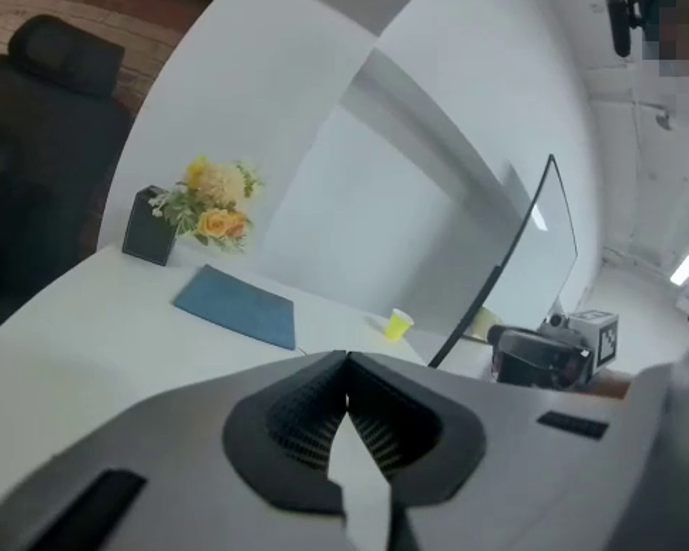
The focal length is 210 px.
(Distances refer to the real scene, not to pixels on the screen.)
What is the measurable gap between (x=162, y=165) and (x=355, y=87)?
62.7cm

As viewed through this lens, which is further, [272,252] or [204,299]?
[272,252]

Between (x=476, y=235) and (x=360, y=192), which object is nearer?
(x=360, y=192)

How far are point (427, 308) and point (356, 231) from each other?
2.149ft

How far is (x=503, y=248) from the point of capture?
121.4 cm

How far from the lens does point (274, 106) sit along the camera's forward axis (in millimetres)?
388

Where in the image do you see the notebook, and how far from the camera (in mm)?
(235,308), 373 mm

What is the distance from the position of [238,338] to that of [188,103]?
0.506m

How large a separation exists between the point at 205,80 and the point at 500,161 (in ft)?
3.520

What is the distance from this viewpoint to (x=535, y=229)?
766 millimetres

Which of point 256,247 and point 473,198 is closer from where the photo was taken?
point 256,247

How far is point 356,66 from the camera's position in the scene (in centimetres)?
39.3

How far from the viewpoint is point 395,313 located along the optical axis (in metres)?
0.636

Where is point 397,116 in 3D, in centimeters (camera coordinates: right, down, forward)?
(19.9, -58.2, 65.0)

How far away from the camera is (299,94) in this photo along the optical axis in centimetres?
39.2

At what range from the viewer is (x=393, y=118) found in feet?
2.136

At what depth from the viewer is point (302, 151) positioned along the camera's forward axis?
45.6cm

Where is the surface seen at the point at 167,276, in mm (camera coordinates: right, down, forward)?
(-325, 10, 331)
